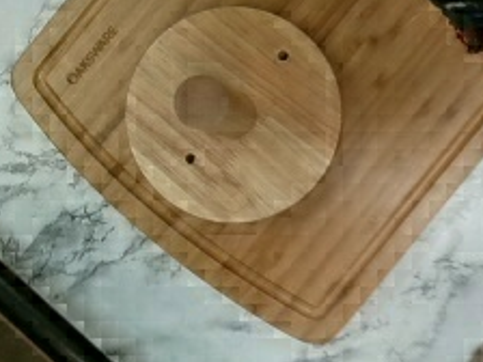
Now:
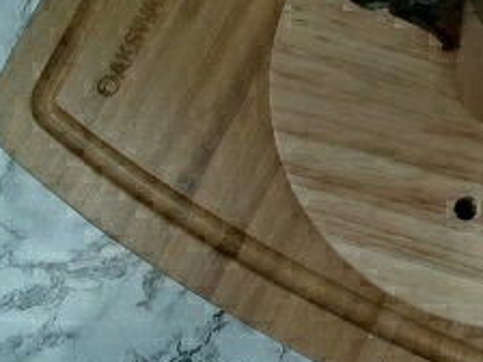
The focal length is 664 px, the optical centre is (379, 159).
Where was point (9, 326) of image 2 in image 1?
[4, 179]
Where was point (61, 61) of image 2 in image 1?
[53, 57]
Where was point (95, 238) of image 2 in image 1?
[54, 147]
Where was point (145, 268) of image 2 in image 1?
[75, 170]
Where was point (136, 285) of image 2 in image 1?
[70, 175]
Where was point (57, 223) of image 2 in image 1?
[36, 134]
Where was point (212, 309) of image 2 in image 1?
[102, 198]
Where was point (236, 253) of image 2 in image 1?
[117, 175]
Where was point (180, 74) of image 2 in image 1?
[109, 82]
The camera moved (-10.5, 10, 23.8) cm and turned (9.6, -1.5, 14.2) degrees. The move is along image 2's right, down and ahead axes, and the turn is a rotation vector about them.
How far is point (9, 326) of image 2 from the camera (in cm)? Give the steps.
Same point in image 1: (4, 179)
Lens distortion: small
Corrected for the turn = (4, 179) rotated by (-9.6, 1.5, -14.2) degrees = (46, 382)
Disparity in y = 382 - 326 = 56 px
Pixels from centre = 382 - 159 = 223 px
Depth = (focal length * move down - pixels from centre * move ahead) / disparity = (664 * 10 - 223 * 23.8) / 56 = (6640 - 5307.4) / 56 = 1332.6 / 56 = 23.8 cm
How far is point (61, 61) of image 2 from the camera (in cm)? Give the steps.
Same point in image 1: (53, 57)
Lens distortion: small
Corrected for the turn = (53, 57) rotated by (-9.6, 1.5, -14.2) degrees = (73, 248)
Disparity in y = 248 - 61 = 187 px
Pixels from centre = 248 - 159 = 89 px
Depth = (focal length * move down - pixels from centre * move ahead) / disparity = (664 * 10 - 89 * 23.8) / 187 = (6640 - 2118.2) / 187 = 4521.8 / 187 = 24.2 cm
